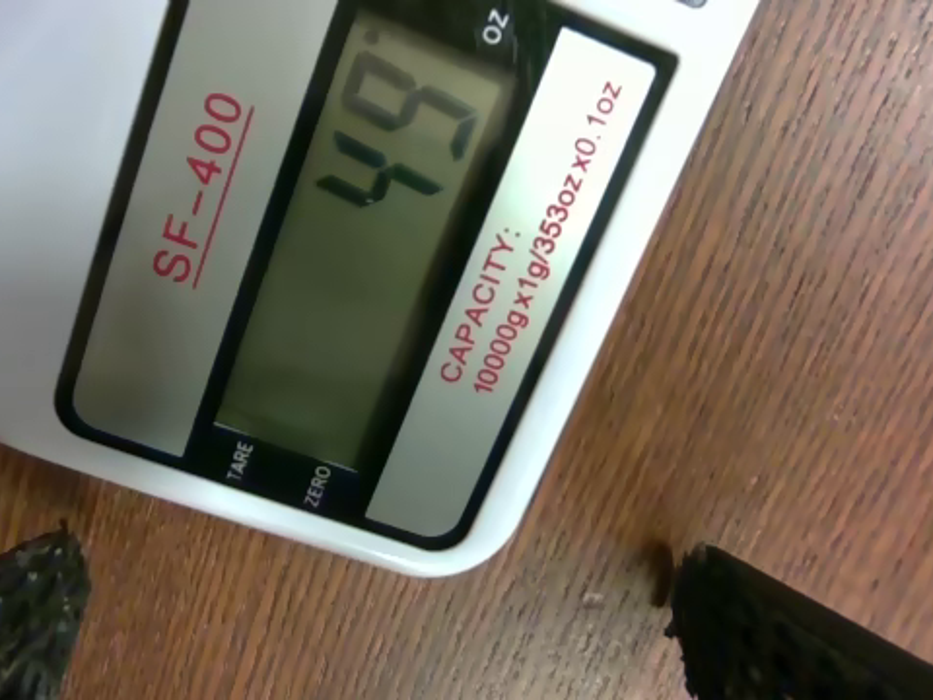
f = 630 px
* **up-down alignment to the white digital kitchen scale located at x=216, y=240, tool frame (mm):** up 51
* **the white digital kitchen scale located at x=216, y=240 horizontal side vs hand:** left
